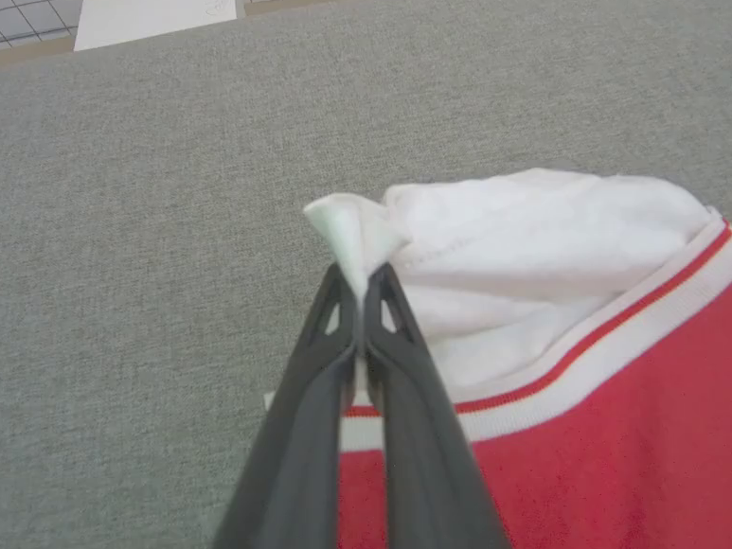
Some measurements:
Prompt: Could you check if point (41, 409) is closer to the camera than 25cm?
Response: Yes.

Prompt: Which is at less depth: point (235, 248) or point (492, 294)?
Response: point (492, 294)

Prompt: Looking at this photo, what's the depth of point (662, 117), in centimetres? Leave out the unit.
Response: 19.9

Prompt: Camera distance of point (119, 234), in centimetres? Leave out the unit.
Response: 18.2

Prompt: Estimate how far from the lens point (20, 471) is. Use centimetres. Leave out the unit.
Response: 14.6

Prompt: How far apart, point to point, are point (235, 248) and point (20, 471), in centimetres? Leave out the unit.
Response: 10.2

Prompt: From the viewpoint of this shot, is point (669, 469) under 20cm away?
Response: Yes.

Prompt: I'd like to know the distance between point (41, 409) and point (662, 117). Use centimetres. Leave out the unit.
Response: 26.9

